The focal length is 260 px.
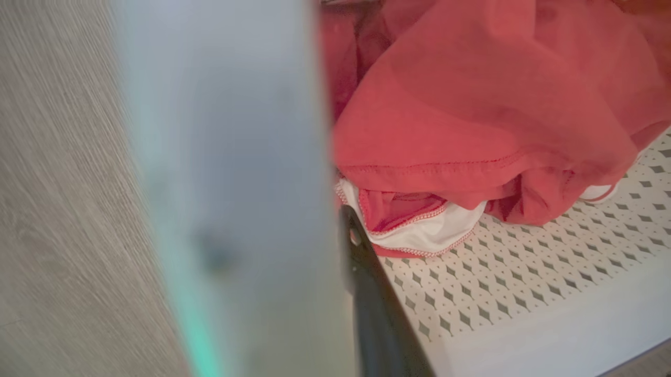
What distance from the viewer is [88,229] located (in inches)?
9.17

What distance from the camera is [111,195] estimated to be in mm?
228

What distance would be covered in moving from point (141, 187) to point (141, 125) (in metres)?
0.06

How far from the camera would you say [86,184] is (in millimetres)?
222

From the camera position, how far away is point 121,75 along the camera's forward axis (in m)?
0.20

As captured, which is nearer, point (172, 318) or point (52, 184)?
point (52, 184)

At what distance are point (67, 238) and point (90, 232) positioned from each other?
0.02 metres

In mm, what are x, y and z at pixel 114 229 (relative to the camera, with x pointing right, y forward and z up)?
(-207, 237, -47)

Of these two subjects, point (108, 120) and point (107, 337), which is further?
point (107, 337)

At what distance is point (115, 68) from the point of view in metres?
0.20

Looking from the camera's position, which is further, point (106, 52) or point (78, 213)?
point (78, 213)

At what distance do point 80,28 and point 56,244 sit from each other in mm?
197

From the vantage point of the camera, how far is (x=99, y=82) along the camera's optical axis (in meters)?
0.20

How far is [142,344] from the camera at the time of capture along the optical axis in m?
0.28

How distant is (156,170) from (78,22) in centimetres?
13.0

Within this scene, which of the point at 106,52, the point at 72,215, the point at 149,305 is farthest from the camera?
the point at 149,305

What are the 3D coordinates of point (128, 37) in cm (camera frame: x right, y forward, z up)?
(-16.3, 19.7, 11.2)

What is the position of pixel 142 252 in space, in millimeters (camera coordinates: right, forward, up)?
(-187, 247, -72)

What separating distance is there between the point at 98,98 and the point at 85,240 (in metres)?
0.14

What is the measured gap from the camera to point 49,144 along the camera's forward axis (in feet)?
0.69

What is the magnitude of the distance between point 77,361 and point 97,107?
0.956 feet

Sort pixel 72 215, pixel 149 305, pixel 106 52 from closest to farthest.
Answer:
pixel 106 52, pixel 72 215, pixel 149 305

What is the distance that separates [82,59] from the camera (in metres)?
0.20
